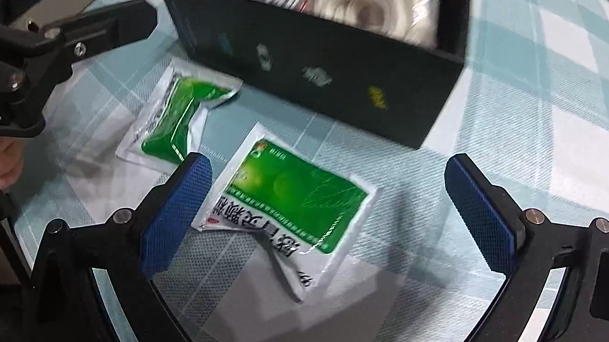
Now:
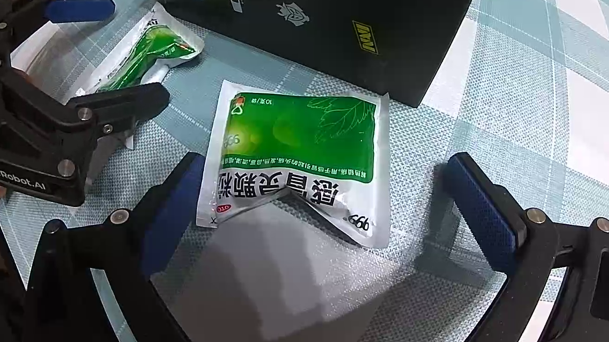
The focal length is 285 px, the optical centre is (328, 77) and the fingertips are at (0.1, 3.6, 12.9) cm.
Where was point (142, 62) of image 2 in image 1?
[189, 109]
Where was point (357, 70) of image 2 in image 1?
[370, 120]
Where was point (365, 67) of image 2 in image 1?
[377, 119]
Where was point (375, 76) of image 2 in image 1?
[385, 125]
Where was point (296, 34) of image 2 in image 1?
[319, 92]
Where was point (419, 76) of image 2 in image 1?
[420, 127]
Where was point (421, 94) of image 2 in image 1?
[421, 139]
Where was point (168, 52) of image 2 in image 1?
[209, 97]
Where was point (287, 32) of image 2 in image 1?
[311, 89]
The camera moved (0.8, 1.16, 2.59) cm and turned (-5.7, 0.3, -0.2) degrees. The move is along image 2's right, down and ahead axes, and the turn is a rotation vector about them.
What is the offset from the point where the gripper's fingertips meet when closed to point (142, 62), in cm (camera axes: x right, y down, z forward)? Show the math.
In image 1: (189, 109)
Lens distortion: too large to triangulate
Estimated depth ≈ 12.9 cm
Right of the camera ≈ -10.0 cm
Down from the camera ≈ -0.9 cm
From the fingertips = (right, down, depth) − fingertips = (-10.0, -0.9, 12.9) − (0.1, 3.6, 12.9) = (-10.1, -4.5, 0.0) cm
Is that point where the fingertips would close? no
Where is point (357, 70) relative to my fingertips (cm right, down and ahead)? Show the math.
In image 1: (370, 120)
Lens distortion: too large to triangulate
Estimated depth ≈ 12.7 cm
Right of the camera = (x − centre x) × depth / focal length = (357 − 328) × 12.7 / 285 = 1.3 cm
Down from the camera = (y − centre y) × depth / focal length = (70 − 77) × 12.7 / 285 = -0.3 cm
From the fingertips = (right, down, depth) − fingertips = (1.3, -0.3, 12.7) − (0.1, 3.6, 12.9) = (1.2, -3.9, -0.2) cm
Is that point where the fingertips would close? no
